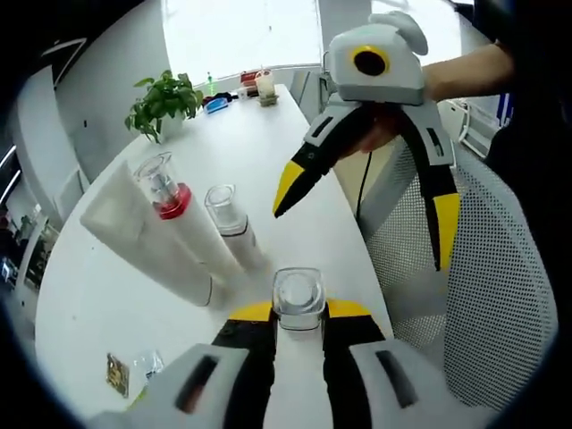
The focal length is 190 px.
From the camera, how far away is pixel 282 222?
29.0 cm

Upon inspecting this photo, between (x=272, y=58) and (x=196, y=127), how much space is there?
163.7 cm

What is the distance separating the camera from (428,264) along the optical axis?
0.183 meters

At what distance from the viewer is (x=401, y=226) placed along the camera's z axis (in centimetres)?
22.9

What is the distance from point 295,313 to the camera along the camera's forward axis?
0.087 m

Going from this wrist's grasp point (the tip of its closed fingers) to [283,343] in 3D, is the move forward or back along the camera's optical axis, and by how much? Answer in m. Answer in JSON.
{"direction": "forward", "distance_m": 0.045}

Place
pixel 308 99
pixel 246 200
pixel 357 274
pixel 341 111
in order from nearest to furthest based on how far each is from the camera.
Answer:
pixel 341 111 → pixel 357 274 → pixel 246 200 → pixel 308 99

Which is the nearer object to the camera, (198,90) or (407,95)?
(407,95)

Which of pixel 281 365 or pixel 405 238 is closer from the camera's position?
pixel 281 365

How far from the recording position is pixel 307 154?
15.8cm

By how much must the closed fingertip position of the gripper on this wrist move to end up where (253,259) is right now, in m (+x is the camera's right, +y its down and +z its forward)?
(-0.040, 0.004, 0.089)

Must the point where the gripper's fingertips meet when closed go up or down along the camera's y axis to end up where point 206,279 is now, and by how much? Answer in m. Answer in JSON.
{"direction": "down", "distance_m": 0.021}

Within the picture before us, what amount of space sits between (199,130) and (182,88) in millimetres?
228

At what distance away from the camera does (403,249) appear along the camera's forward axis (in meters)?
0.222

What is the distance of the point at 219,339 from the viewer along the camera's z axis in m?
0.061

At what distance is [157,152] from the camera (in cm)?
61.1

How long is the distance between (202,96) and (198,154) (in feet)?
1.698

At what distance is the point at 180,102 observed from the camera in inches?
23.21

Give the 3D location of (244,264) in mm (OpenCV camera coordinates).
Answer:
(-56, 63, 221)

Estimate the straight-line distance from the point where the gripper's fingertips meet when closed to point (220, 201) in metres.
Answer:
0.088

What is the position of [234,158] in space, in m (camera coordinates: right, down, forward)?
(-0.141, -0.140, 0.453)

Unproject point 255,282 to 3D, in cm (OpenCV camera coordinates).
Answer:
(-4.4, 8.8, 22.5)

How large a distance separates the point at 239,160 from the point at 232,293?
32.9cm

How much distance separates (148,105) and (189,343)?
2.812 feet

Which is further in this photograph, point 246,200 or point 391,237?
point 246,200

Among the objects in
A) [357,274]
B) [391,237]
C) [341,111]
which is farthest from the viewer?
[391,237]

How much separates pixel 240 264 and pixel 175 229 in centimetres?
9.8
